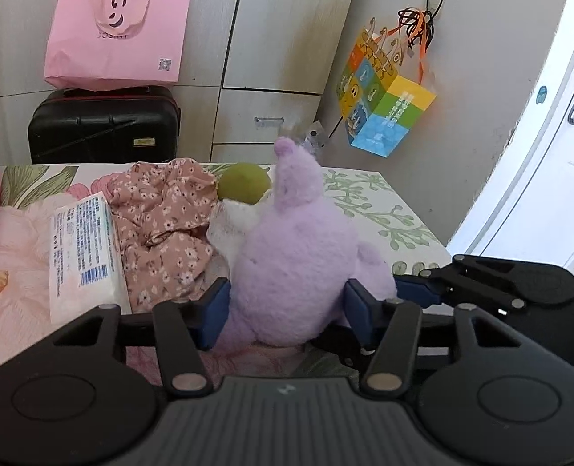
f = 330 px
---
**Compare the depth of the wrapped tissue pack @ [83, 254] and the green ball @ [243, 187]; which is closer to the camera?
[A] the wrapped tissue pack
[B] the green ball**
A

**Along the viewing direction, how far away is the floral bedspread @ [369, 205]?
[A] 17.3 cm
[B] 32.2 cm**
B

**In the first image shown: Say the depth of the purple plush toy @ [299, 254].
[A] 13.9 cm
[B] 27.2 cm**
A

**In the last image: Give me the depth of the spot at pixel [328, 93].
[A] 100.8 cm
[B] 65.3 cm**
A

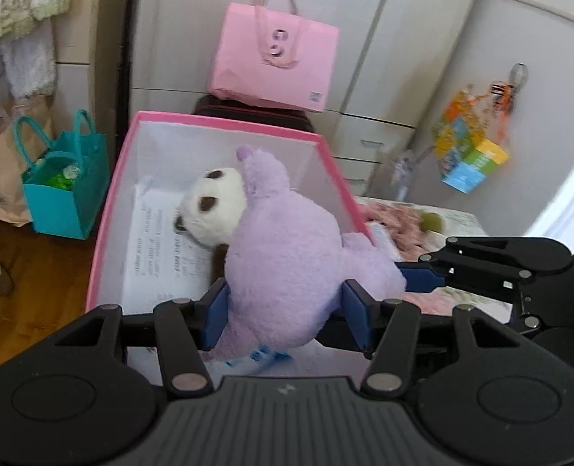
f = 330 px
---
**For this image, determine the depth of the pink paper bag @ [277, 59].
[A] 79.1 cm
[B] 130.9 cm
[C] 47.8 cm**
A

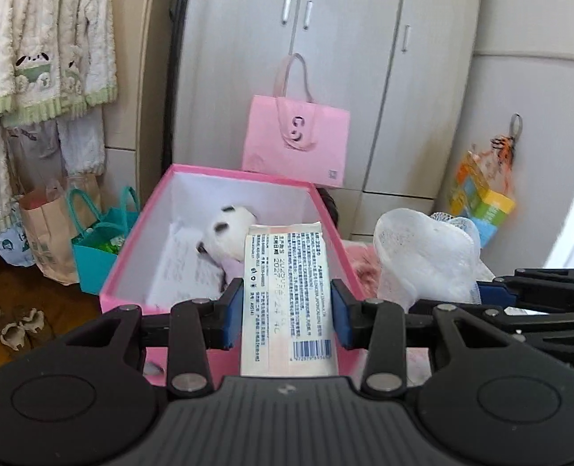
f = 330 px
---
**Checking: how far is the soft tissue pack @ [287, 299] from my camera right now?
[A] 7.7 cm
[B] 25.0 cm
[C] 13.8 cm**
C

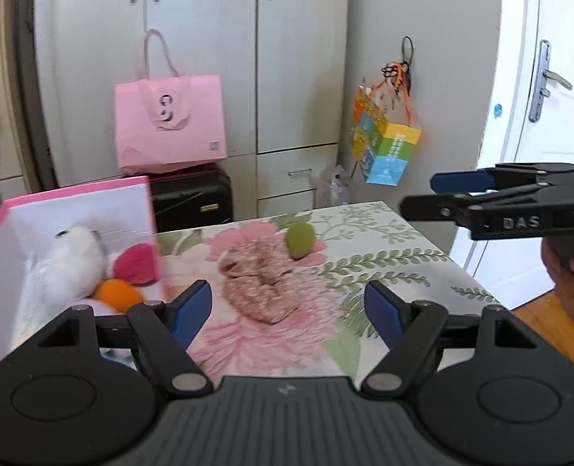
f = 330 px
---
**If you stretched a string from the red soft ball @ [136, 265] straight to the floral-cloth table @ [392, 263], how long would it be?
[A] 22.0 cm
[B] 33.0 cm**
B

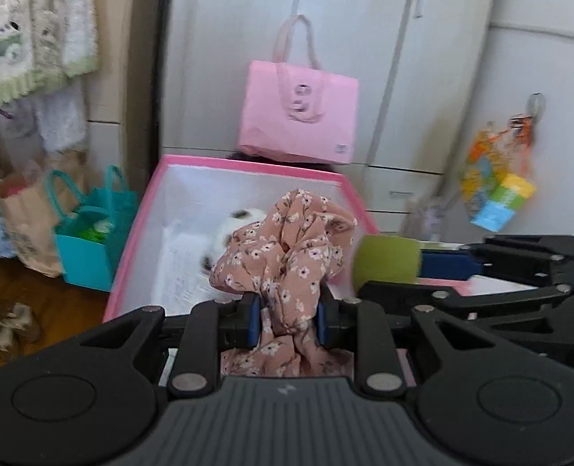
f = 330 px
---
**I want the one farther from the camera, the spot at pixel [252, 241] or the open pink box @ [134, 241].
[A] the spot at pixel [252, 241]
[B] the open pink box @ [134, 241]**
B

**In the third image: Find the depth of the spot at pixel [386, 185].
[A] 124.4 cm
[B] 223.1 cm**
A

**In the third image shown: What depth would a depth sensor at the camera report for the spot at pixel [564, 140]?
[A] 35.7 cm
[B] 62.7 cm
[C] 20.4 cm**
B

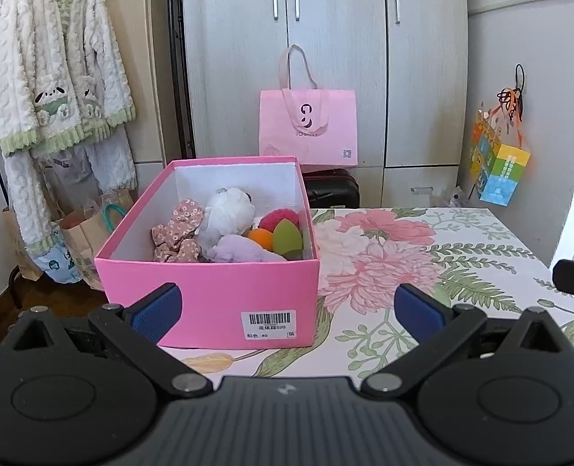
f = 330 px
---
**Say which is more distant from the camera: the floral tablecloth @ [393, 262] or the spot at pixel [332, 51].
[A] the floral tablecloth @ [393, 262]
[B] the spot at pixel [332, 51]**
B

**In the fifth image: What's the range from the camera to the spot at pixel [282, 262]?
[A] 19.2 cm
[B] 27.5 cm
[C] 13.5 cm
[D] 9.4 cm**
C

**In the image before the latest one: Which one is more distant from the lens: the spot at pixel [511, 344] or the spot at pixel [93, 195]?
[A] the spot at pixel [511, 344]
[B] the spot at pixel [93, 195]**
B

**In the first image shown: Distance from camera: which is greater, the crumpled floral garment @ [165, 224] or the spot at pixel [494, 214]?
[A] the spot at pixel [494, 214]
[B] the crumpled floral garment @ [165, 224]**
A

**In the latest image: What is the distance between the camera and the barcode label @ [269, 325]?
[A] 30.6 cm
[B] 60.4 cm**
A

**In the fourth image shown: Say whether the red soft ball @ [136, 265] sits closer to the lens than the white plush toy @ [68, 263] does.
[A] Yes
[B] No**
B

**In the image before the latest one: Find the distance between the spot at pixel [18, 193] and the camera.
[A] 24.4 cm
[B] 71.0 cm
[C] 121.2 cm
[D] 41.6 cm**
B

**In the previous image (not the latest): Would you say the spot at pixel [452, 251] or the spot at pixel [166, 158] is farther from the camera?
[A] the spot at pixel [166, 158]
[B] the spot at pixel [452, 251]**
A

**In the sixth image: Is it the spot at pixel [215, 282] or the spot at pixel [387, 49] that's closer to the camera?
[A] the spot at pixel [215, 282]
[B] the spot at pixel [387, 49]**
A

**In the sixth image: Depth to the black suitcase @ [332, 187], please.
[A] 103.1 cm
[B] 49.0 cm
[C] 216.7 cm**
A

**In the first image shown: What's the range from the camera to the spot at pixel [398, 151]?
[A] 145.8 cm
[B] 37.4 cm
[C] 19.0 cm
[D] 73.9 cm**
D

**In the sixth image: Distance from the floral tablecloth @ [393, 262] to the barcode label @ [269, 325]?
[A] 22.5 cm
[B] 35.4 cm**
A

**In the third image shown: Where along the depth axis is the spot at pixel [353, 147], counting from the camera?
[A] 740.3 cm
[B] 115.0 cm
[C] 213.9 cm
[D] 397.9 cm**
B

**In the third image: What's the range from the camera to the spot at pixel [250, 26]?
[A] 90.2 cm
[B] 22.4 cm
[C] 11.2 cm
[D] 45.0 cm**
A

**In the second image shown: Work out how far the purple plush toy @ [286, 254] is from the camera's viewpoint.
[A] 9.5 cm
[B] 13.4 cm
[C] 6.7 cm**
B

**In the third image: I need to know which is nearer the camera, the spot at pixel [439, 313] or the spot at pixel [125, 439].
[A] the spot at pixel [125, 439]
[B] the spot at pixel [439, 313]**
A

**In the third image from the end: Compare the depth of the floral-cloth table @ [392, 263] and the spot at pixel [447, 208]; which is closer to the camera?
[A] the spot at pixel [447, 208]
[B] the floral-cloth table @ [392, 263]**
A

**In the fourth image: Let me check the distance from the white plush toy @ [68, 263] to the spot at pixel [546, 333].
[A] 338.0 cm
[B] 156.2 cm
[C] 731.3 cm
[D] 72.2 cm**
B

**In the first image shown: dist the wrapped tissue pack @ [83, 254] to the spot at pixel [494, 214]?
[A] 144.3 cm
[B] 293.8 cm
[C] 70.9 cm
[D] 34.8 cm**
C

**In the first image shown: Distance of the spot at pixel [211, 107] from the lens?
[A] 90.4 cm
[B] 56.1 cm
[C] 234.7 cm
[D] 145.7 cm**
A

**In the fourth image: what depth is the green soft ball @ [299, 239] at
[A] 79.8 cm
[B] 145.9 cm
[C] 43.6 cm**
C

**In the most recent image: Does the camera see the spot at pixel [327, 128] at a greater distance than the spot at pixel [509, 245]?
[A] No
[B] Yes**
B

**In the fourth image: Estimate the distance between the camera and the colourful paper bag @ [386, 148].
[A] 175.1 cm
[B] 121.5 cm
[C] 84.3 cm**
C

